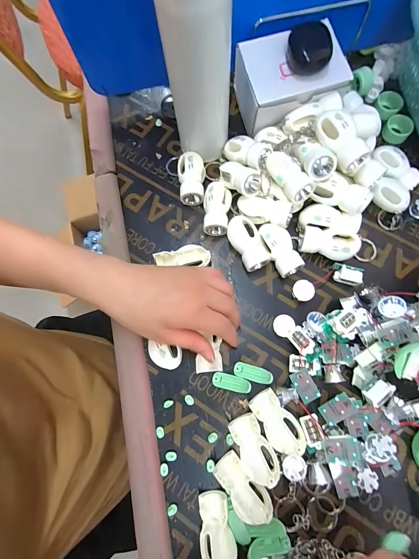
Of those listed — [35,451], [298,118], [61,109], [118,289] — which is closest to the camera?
[118,289]

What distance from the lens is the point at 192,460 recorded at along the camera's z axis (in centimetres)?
27.6

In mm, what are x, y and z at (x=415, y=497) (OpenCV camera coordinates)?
(204, 216, 255)

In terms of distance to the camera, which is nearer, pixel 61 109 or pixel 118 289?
pixel 118 289

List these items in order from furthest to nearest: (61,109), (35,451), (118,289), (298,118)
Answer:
1. (61,109)
2. (298,118)
3. (35,451)
4. (118,289)

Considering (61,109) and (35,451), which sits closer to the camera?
(35,451)

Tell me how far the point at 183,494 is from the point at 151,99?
1.656 ft

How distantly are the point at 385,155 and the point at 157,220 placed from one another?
29.9 cm

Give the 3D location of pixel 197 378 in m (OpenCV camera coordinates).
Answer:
(-0.013, 0.112, 0.299)

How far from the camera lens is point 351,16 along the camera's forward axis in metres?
0.346

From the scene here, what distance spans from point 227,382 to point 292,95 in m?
0.337

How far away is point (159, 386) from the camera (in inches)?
11.82

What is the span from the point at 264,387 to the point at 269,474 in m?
0.081

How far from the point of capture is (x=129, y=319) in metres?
0.238

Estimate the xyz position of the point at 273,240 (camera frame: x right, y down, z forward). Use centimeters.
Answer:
(7.5, -4.5, 31.0)

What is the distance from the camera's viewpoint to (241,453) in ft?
0.886

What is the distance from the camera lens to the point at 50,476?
269 millimetres

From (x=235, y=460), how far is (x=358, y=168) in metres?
0.340

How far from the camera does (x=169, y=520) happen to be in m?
0.260

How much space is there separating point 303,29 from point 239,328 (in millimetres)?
345

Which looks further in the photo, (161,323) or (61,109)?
(61,109)

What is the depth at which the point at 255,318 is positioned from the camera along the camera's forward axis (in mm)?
314

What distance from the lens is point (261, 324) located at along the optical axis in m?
0.311
